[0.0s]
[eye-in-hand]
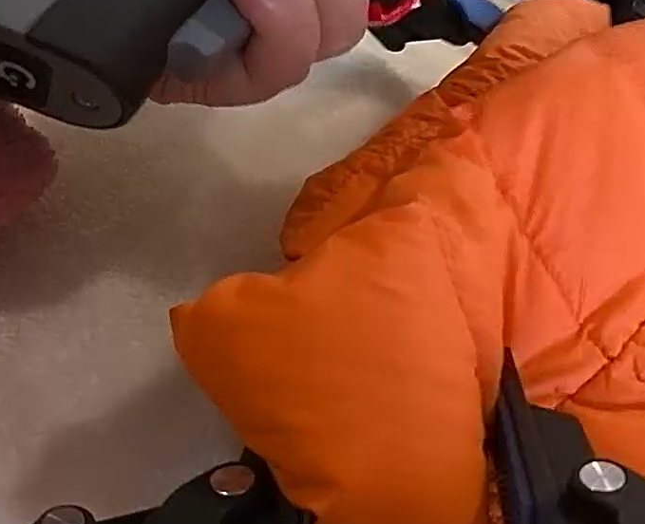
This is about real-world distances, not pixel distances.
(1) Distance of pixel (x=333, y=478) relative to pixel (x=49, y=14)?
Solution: That's roughly 8.6 cm.
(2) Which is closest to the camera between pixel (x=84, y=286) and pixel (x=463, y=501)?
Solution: Pixel (x=463, y=501) is closest.
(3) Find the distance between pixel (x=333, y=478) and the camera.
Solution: 8.6 cm or so.
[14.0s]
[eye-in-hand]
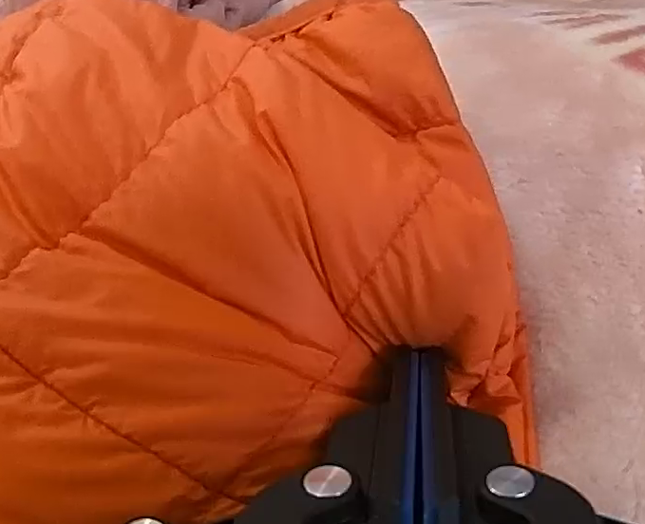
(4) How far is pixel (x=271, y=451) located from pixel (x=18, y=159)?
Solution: Close to 7.5 cm.
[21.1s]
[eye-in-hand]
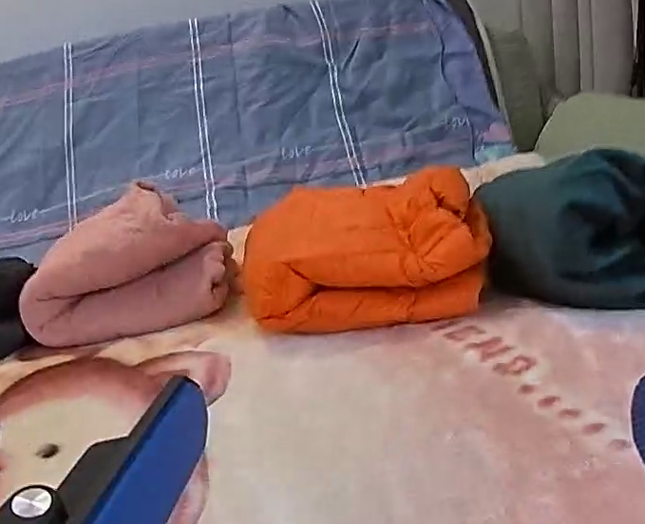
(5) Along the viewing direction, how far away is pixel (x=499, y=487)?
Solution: Depth: 32.0 cm.
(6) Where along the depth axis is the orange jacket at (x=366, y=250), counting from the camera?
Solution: It's roughly 50.9 cm from the lens.
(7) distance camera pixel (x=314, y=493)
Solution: The camera is 34.5 cm from pixel (x=314, y=493).
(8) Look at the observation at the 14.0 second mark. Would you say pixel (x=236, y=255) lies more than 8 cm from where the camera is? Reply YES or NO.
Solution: YES.
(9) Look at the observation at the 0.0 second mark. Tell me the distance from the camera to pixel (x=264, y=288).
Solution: Around 10.1 cm.
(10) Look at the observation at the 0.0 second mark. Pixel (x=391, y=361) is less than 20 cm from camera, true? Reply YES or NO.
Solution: YES.
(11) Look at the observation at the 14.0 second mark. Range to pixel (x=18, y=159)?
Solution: Roughly 10.6 cm.
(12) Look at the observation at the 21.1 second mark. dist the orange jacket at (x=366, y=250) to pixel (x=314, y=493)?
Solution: About 22.9 cm apart.
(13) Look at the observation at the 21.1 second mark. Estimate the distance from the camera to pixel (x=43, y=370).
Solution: About 53.6 cm.
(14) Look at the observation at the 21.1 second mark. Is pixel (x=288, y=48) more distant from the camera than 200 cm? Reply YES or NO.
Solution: NO.
